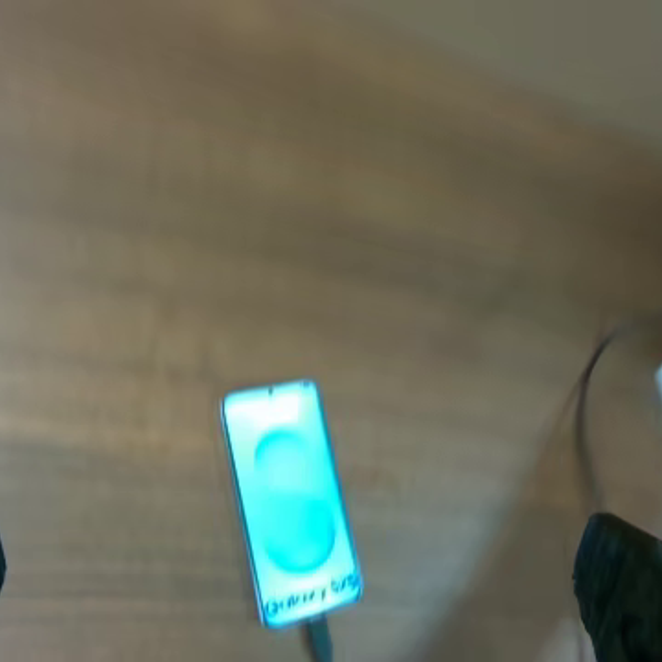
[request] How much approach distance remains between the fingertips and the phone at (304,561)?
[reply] Around 20.6 cm.
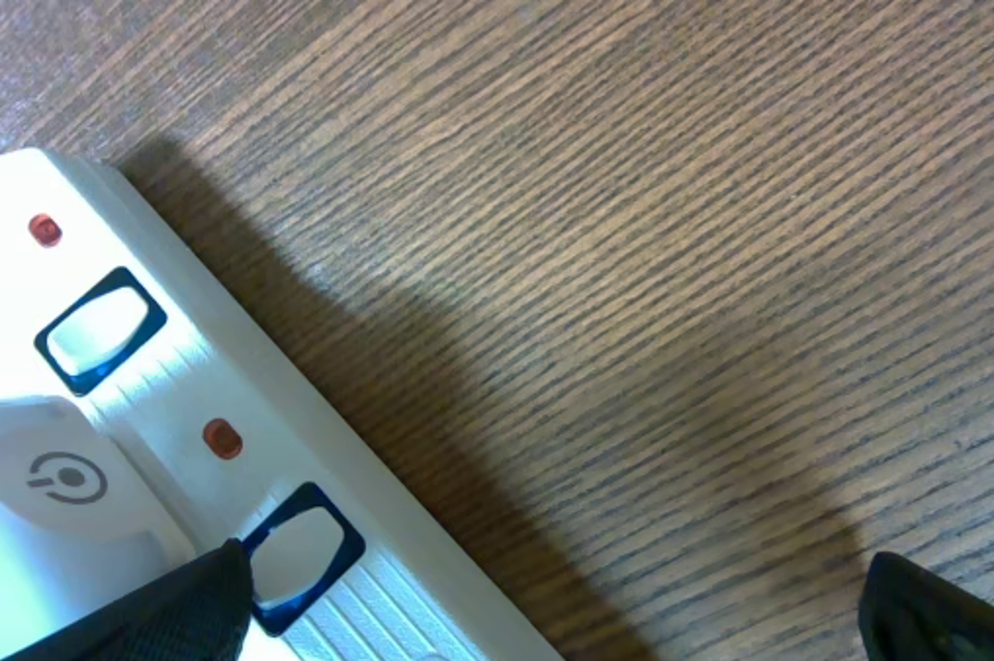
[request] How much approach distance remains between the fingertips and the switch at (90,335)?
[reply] Around 3.2 cm.
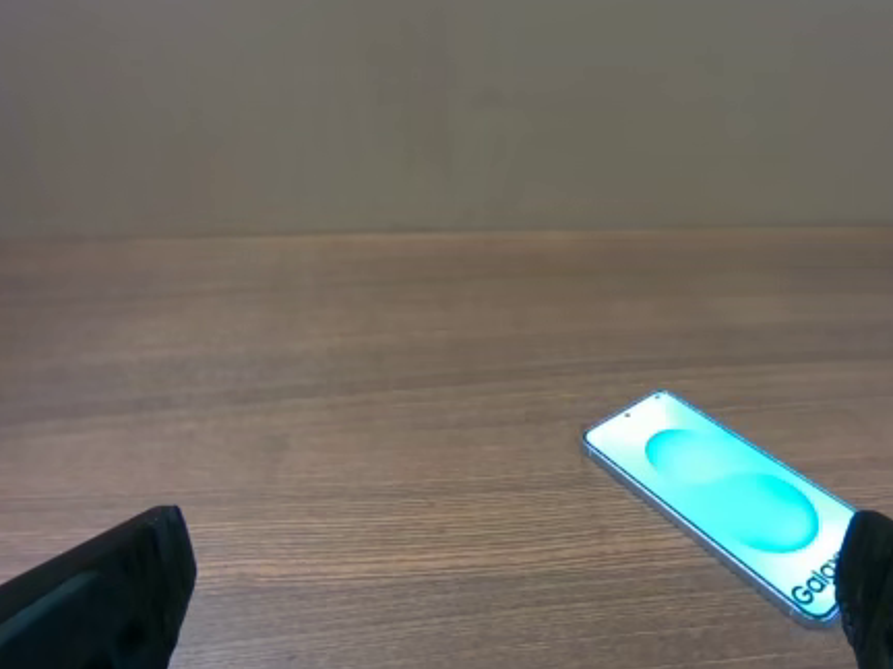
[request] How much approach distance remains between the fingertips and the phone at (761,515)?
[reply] Around 17.3 cm.
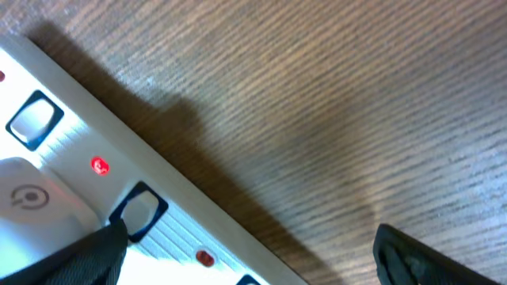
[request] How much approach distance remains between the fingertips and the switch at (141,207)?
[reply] Around 0.6 cm.
